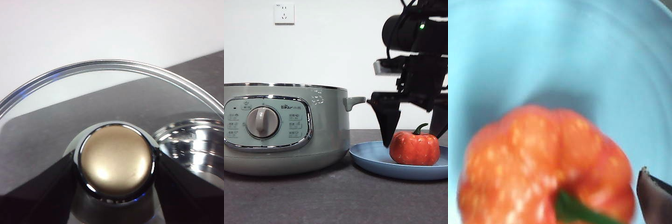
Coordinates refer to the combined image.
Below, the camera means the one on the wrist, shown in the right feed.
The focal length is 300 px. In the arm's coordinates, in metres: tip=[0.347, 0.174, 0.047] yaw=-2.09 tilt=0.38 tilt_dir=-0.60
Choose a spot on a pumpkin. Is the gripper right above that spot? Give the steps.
Pumpkin: at (544, 188)
Going straight down, the gripper lands at: (533, 178)
Gap right in the picture ≈ 0.003 m
Gap up in the picture ≈ 0.001 m
Picture right, in the arm's axes = (cos(yaw), sin(yaw)) = (cos(-2.09), sin(-2.09)) = (-0.496, -0.868)
Picture up, in the arm's axes = (-sin(yaw), cos(yaw)) = (0.868, -0.496)
Move = gap right × picture right + gap up × picture up = 0.003 × (-0.496, -0.868) + 0.001 × (0.868, -0.496) = (-0.001, -0.003) m
New position = tip + move = (0.347, 0.174) + (-0.001, -0.003) = (0.346, 0.171) m
Distance to move = √((-0.001)² + (-0.003)²) = 0.003 m
Lined up (within 0.02 m)? 0.003 < 0.02, so yes
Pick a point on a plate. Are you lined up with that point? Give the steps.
Plate: at (514, 42)
Going straight down, the gripper lands at: (533, 178)
Gap right in the picture ≈ -0.011 m
Gap up in the picture ≈ 0.070 m
Picture right, in the arm's axes = (cos(yaw), sin(yaw)) = (cos(-2.09), sin(-2.09)) = (-0.496, -0.868)
Picture up, in the arm's axes = (-sin(yaw), cos(yaw)) = (0.868, -0.496)
Move = gap right × picture right + gap up × picture up = -0.011 × (-0.496, -0.868) + 0.070 × (0.868, -0.496) = (0.066, -0.025) m
New position = tip + move = (0.347, 0.174) + (0.066, -0.025) = (0.413, 0.149) m
Distance to move = √(0.066² + (-0.025)²) = 0.071 m
Lined up (within 0.02 m)? 0.071 ≥ 0.02, so no
